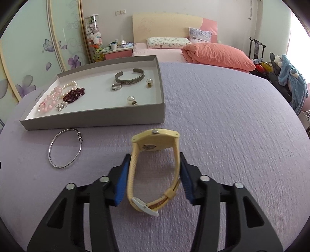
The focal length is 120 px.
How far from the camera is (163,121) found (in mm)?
159

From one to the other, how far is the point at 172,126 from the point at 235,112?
124 mm

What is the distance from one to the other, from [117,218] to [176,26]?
221.8 cm

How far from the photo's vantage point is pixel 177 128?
0.520ft

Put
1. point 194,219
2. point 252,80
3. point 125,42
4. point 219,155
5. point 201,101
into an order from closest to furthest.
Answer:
point 194,219
point 219,155
point 201,101
point 252,80
point 125,42

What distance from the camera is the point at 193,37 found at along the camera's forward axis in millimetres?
1499

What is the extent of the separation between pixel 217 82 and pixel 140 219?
296 mm

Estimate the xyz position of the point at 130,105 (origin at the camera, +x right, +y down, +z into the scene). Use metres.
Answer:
(-0.040, -0.033, 0.189)

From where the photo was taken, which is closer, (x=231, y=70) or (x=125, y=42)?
(x=231, y=70)

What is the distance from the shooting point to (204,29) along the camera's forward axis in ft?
4.68

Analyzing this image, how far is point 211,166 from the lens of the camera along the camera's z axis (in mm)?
121

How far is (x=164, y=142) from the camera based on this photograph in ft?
0.39

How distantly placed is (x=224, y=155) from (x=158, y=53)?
56.70 inches

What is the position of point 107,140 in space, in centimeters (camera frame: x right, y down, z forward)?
(-6.2, 1.9, 14.7)

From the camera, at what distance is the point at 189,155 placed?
5.22 inches

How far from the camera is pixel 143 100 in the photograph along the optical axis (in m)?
0.20

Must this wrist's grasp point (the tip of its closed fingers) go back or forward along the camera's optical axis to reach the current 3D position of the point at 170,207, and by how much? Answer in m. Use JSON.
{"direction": "back", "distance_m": 0.034}

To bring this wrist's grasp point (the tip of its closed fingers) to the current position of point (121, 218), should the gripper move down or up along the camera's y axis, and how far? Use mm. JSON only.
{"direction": "down", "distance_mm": 54}

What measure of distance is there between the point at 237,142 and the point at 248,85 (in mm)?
235

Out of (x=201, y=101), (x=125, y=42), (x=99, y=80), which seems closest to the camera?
(x=201, y=101)

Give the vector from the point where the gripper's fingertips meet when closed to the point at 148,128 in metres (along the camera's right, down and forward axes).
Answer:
(-0.009, -0.033, 0.029)

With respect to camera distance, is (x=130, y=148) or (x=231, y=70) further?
(x=231, y=70)

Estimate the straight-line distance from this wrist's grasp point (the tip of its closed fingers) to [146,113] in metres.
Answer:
0.06

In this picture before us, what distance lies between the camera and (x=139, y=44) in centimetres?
156.6

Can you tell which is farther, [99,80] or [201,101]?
[99,80]

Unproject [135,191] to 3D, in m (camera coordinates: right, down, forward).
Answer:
(-0.019, 0.066, 0.107)

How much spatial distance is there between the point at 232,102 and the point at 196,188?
0.20 m
